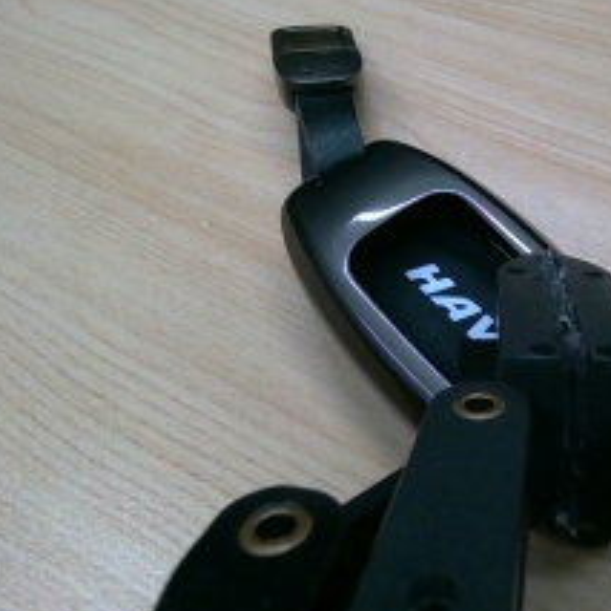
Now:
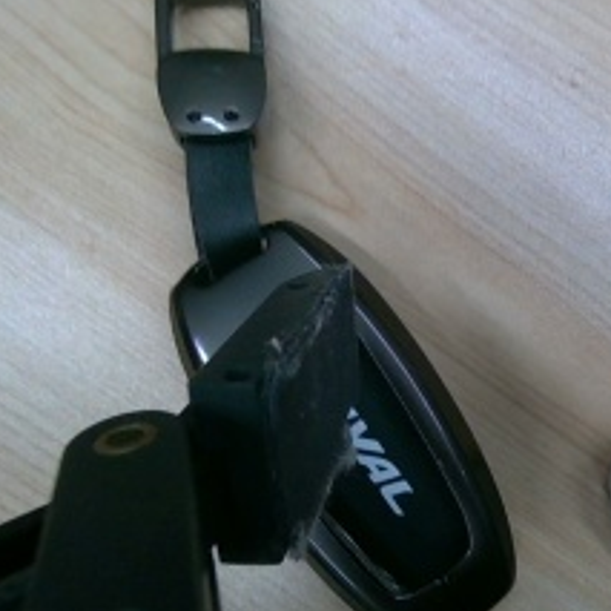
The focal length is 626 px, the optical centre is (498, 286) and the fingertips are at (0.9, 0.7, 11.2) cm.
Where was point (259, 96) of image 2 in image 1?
[355, 67]
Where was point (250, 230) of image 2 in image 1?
[355, 151]
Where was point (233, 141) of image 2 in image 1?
[337, 91]
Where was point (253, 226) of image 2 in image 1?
[357, 147]
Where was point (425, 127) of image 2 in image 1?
[501, 97]
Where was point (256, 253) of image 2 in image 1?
[362, 162]
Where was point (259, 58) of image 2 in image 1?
[355, 47]
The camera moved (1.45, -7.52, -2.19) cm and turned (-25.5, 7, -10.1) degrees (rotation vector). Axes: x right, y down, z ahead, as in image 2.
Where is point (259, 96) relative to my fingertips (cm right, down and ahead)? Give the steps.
In image 1: (355, 67)
Lens distortion: small
With the camera's turn undone = (355, 67) rotated by (25.5, -7, 10.1) degrees = (293, -398)
Shift in y = -398 - 96 = -494 px
Pixels from centre = -398 - 286 = -684 px
Depth = (focal length * move down - pixels from centre * move ahead) / shift = (626 * (-7.52) - (-684) * (-2.19)) / (-494) = (-4707.52 - 1497.96) / (-494) = -6205.48 / (-494) = 12.6 cm
Right of the camera = (x - centre x) * depth / focal length = (259 - 498) * 12.6 / 626 = -4.8 cm
Down from the camera = (y - centre y) * depth / focal length = (96 - 286) * 12.6 / 626 = -3.8 cm
From the fingertips = (right, down, depth) - fingertips = (-4.8, -3.8, 12.6) - (0.9, 0.7, 11.2) = (-5.7, -4.5, 1.4) cm
Is that point where the fingertips would close? no
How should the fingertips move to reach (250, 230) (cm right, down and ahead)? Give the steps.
In image 1: (355, 151)
Lens distortion: small
With the camera's turn undone = (355, 151) rotated by (25.5, -7, 10.1) degrees = (287, -252)
Shift in y = -252 - 230 = -482 px
Pixels from centre = -252 - 286 = -538 px
Depth = (focal length * move down - pixels from centre * move ahead) / shift = (626 * (-7.52) - (-538) * (-2.19)) / (-482) = (-4707.52 - 1178.22) / (-482) = -5885.74 / (-482) = 12.2 cm
Right of the camera = (x - centre x) * depth / focal length = (250 - 498) * 12.2 / 626 = -4.8 cm
Down from the camera = (y - centre y) * depth / focal length = (230 - 286) * 12.2 / 626 = -1.1 cm
From the fingertips = (right, down, depth) - fingertips = (-4.8, -1.1, 12.2) - (0.9, 0.7, 11.2) = (-5.7, -1.8, 1.0) cm
Is that point where the fingertips would close? no
